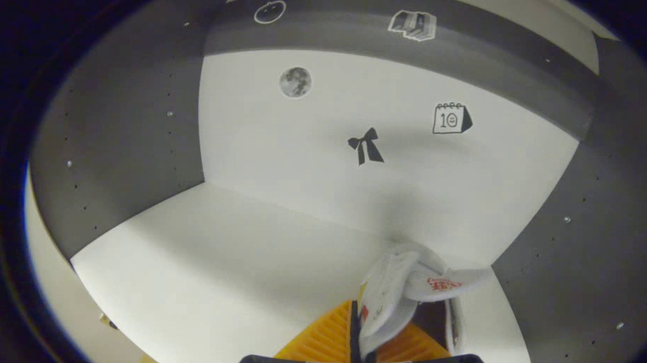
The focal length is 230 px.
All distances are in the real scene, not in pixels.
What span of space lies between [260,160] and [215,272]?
0.17m

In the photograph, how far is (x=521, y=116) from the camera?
0.15m

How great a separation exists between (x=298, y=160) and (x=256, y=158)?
65mm

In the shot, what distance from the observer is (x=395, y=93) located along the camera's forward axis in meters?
0.20

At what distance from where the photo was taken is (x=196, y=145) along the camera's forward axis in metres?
0.31

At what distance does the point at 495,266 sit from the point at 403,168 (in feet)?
0.71

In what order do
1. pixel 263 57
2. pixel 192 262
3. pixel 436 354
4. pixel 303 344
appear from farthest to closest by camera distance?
pixel 263 57 > pixel 192 262 > pixel 303 344 > pixel 436 354

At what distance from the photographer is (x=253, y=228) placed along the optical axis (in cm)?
26.5

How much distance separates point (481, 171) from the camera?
7.90 inches

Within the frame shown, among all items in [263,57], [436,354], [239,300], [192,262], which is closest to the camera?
[436,354]

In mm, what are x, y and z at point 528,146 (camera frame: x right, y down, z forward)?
(213, -55, 163)

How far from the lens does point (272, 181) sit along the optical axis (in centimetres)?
31.1

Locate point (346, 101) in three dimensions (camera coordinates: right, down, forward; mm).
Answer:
(21, -96, 223)

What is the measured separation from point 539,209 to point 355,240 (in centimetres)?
25.0

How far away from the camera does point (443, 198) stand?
0.23m

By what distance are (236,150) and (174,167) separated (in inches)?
4.00

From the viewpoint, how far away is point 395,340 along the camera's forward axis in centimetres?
7.9

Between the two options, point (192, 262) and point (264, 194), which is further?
point (264, 194)

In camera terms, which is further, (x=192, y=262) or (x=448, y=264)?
(x=448, y=264)

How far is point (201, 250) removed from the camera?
0.21 m

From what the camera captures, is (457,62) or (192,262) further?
(192,262)

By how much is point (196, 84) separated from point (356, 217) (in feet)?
1.05

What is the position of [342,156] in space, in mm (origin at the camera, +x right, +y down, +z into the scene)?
(21, -33, 256)
